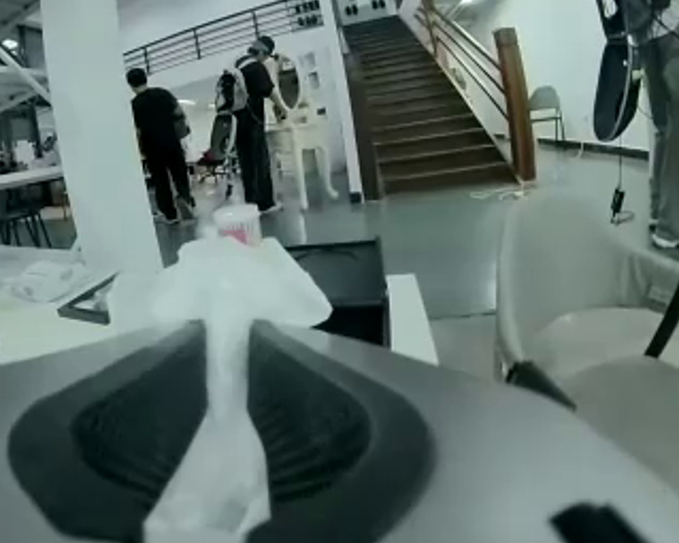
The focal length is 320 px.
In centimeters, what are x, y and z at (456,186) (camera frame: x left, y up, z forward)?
(-110.1, 72.5, 298.6)

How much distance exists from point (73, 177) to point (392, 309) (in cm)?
120.9

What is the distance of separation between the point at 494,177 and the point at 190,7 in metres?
6.093

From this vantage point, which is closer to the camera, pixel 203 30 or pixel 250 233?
pixel 250 233

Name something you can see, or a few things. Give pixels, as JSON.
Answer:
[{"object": "soft crumpled white tissue", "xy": [218, 286]}]

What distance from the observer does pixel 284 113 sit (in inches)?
106.83

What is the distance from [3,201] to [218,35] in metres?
4.870

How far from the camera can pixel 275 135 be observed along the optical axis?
8.967ft

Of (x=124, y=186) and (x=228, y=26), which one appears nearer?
(x=124, y=186)

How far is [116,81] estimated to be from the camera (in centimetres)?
89.5

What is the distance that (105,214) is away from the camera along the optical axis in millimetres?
992

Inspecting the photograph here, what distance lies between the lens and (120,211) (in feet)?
3.418

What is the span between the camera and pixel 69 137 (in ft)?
2.725

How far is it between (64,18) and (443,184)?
10.306 ft

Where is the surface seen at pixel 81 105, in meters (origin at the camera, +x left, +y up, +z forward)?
(0.907, 0.557, 0.787)

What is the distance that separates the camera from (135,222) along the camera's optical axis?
3.661ft

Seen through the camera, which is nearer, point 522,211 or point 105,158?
point 522,211

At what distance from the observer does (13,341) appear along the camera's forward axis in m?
0.330
